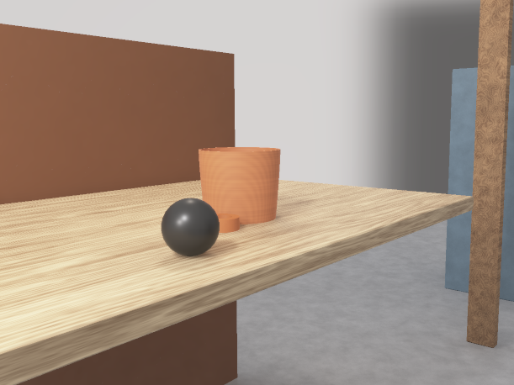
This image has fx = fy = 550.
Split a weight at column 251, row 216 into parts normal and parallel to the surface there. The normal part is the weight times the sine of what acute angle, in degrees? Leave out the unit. 5
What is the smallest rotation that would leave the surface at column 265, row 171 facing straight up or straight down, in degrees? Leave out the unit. 87
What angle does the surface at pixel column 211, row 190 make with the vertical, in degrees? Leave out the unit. 4
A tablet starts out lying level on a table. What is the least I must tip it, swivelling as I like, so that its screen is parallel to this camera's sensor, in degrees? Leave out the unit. 82
